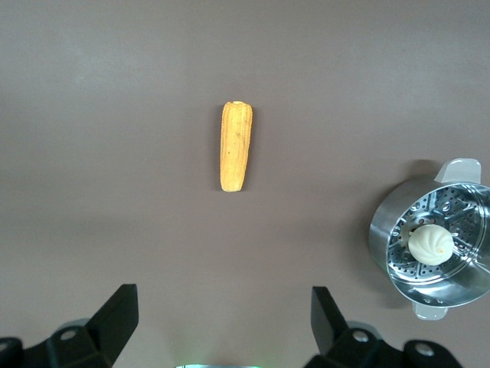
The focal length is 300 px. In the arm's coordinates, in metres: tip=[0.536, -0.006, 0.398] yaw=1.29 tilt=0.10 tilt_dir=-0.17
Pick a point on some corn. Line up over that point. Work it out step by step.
Corn: at (237, 113)
Spot straight below the gripper: (236, 175)
Offset right in the picture: about 0.005 m
Offset up in the picture: about 0.106 m
Picture right, in the arm's axes = (cos(yaw), sin(yaw)) = (cos(1.29), sin(1.29)) = (0.277, 0.961)
Picture up, in the arm's axes = (-sin(yaw), cos(yaw)) = (-0.961, 0.277)
Move = offset right * picture right + offset up * picture up = 0.005 * (0.277, 0.961) + 0.106 * (-0.961, 0.277) = (-0.100, 0.034) m
New position = tip + move = (0.536, -0.006) + (-0.100, 0.034) = (0.436, 0.028) m
Length of the move = sqrt((-0.100)^2 + 0.034^2) = 0.106 m
Lined up already (within 0.02 m)? 0.106 >= 0.02, so no
